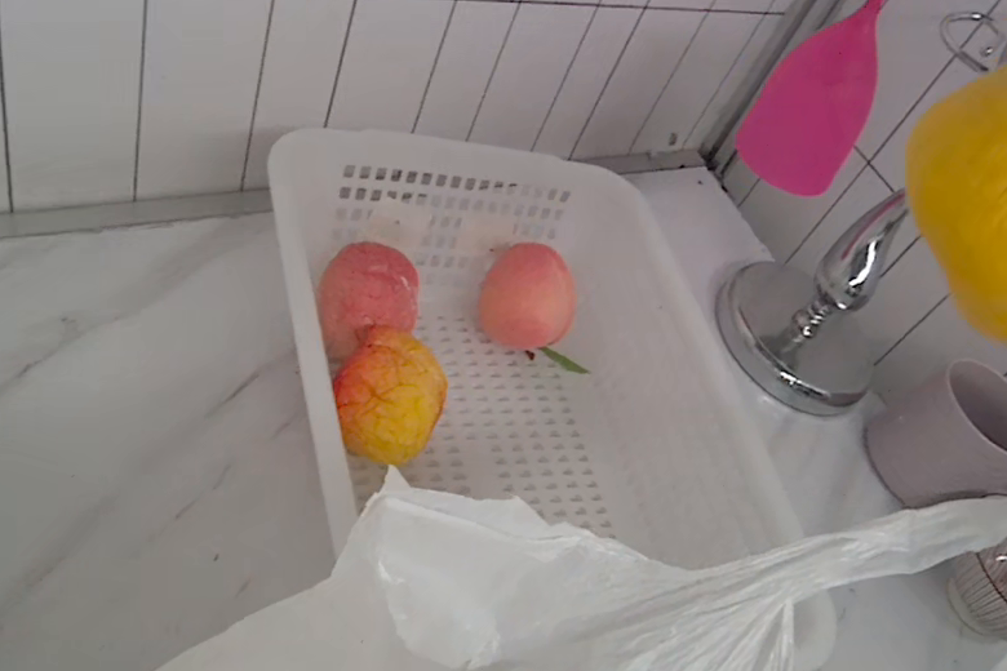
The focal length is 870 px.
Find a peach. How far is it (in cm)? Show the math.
Pixel: (528, 285)
Edges: (479, 296), (575, 296)
Size in the image = 575 − 479 = 96 px
True size ≈ 6.4 cm
Depth = focal length × true size / size in the image = 870 × 6.4 / 96 = 58.0 cm
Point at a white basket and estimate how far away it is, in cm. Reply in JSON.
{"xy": [631, 452], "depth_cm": 57.0}
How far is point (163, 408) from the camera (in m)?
0.492
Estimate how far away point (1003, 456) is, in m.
0.632
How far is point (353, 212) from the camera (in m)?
0.544
